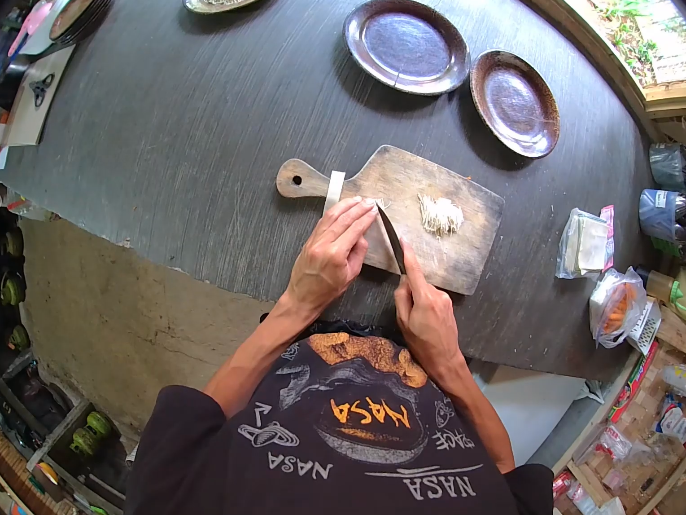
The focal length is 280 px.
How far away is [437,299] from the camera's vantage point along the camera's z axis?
1.026 feet

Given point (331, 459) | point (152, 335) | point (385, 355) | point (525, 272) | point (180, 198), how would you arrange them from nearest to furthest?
point (331, 459), point (385, 355), point (180, 198), point (525, 272), point (152, 335)

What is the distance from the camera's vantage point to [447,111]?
13.65 inches

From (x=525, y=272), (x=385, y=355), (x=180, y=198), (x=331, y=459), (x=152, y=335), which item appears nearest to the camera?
(x=331, y=459)

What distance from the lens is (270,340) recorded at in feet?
1.095

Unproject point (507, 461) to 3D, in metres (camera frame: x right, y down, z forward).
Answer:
(0.254, 0.308, 0.276)

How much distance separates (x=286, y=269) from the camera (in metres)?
0.368

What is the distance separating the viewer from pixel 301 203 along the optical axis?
1.164ft

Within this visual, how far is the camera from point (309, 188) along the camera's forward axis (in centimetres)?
33.9

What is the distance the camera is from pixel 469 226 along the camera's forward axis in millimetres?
366

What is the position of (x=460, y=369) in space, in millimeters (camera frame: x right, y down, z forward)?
(155, 145, 316)

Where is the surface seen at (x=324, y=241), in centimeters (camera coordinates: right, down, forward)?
(-2.0, -1.8, 30.7)

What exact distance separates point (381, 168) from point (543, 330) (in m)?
0.452

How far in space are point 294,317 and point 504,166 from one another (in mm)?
388

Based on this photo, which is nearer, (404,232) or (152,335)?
(404,232)

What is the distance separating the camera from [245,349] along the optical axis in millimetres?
335

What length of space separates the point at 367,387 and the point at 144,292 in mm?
1527

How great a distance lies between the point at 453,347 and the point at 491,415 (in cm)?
14.2

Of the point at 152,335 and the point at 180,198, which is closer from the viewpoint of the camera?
the point at 180,198

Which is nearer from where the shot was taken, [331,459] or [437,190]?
[331,459]

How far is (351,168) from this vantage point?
1.150ft

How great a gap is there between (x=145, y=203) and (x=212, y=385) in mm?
284

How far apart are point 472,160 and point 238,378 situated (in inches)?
17.96
